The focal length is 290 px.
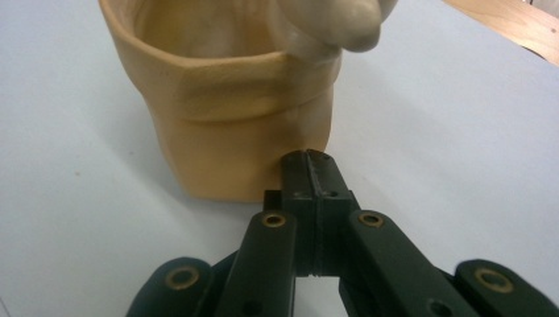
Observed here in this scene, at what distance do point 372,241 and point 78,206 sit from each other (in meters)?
0.122

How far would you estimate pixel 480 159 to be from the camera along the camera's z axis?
14.8 cm

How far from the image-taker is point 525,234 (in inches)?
5.14

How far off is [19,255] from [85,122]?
63 mm

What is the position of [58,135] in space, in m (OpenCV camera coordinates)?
(-0.106, -0.011, 0.136)

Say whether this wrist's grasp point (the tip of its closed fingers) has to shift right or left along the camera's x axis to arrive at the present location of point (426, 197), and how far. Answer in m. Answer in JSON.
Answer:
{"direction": "right", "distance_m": 0.061}

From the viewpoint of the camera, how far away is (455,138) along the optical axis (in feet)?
0.504

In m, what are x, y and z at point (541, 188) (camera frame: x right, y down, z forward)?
(0.131, 0.015, 0.142)

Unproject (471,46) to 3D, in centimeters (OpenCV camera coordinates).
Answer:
(12.9, -7.4, 19.1)

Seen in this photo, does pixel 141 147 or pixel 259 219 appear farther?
pixel 141 147

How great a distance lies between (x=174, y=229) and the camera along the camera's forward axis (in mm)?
120

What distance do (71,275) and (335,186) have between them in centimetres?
10.7

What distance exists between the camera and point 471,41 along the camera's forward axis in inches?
7.62

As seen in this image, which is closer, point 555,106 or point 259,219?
point 259,219

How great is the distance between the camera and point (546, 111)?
6.57 inches

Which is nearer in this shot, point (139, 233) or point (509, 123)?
point (139, 233)

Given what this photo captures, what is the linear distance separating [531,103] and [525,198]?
2.65 inches

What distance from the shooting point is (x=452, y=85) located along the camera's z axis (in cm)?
17.2

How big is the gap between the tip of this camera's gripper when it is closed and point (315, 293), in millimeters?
47

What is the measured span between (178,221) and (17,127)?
3.70 inches

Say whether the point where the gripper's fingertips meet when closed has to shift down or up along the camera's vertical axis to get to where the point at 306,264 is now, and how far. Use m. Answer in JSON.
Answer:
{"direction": "down", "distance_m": 0.021}

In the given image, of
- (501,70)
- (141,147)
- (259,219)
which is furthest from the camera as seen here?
(501,70)

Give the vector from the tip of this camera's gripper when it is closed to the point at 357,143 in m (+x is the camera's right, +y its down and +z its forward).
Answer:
(0.032, -0.014, 0.034)

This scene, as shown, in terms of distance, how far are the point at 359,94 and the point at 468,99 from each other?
66 mm

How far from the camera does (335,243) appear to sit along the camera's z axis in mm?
74

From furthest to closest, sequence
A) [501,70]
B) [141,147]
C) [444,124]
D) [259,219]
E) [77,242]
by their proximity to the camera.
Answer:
[501,70], [444,124], [141,147], [77,242], [259,219]

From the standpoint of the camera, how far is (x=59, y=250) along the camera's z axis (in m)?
0.113
